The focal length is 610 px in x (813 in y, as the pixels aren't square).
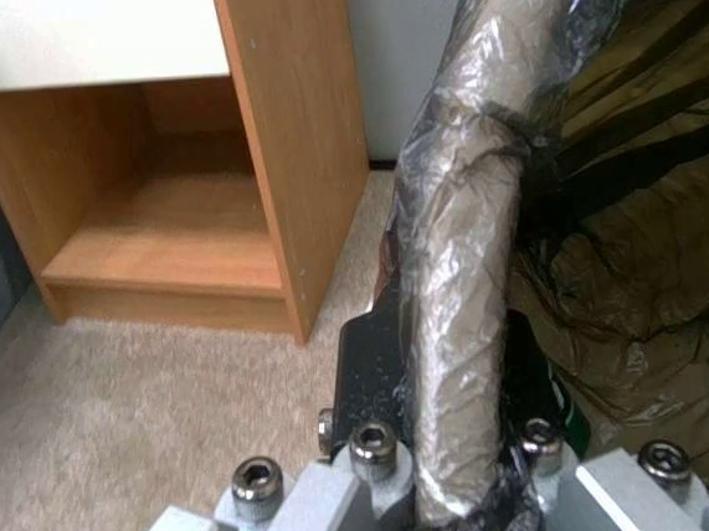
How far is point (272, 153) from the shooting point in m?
0.695

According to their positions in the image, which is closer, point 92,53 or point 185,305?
point 92,53

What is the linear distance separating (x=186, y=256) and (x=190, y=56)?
289mm

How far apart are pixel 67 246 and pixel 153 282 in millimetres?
181

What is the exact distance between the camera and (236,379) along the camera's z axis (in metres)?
0.778

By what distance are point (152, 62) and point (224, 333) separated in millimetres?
299

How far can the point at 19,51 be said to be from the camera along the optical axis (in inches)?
27.07

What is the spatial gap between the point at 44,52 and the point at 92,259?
10.85 inches

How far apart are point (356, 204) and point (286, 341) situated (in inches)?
8.90

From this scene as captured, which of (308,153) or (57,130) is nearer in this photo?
(308,153)

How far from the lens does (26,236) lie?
86.5 centimetres

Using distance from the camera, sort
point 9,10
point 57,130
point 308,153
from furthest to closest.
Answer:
1. point 57,130
2. point 308,153
3. point 9,10

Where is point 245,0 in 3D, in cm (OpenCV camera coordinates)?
(-11.2, -20.5, 62.7)

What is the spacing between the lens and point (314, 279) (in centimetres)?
81.9

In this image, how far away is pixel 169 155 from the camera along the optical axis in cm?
104.3

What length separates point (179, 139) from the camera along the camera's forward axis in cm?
107.3

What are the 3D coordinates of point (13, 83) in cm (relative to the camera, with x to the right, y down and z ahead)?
(-39.7, -16.0, 71.8)

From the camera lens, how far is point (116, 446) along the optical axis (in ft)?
2.421

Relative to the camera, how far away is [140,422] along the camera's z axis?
0.758m

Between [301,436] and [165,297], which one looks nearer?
[301,436]

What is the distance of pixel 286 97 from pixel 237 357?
0.861 feet

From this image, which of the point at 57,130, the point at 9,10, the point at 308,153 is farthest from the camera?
the point at 57,130

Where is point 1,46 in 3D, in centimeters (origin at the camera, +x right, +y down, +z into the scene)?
(-39.4, -18.5, 69.0)
